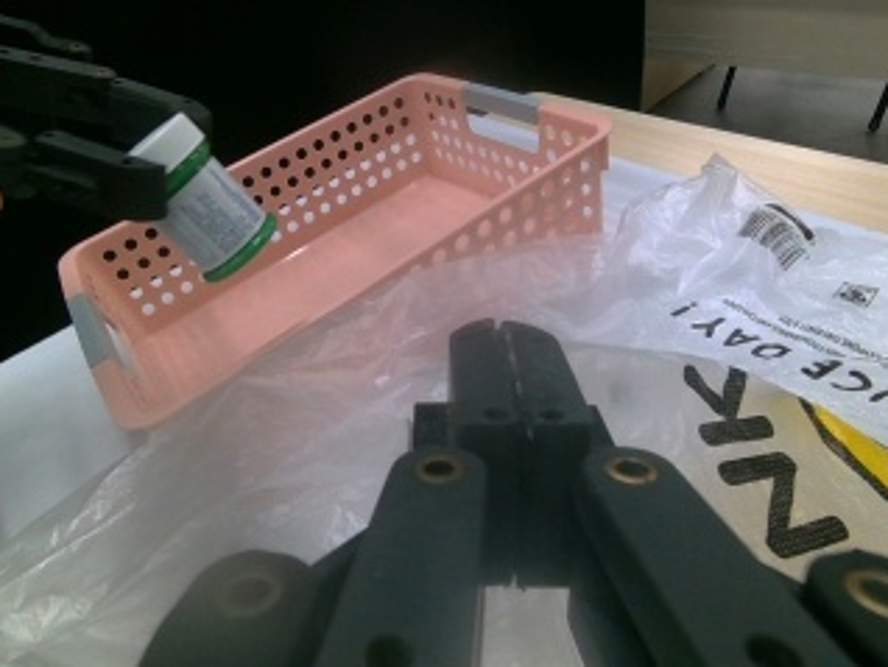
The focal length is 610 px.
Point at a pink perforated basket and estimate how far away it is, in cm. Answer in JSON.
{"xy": [397, 191], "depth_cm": 51.2}
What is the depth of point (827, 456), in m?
0.243
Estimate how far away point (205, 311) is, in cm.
44.5
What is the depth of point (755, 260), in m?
0.306
